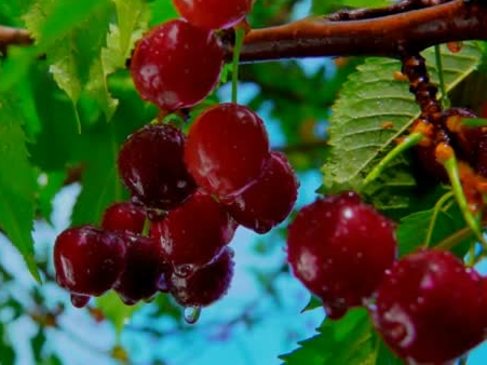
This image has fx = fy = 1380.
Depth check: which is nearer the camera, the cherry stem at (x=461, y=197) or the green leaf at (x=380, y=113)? The cherry stem.
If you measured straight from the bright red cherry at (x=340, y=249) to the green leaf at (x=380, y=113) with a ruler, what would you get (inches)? Roughly 4.7 inches.
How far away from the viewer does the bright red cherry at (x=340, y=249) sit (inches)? Roughly 9.5 inches.
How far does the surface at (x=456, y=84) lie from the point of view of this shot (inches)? Roughly 14.9 inches.
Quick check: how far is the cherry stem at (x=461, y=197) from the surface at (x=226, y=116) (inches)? Roughly 2.0 inches.
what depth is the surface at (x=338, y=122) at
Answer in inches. Roughly 13.8 inches.
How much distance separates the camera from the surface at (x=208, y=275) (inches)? Roughly 12.3 inches.
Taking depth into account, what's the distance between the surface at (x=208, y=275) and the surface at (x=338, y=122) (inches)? Roughly 2.5 inches.
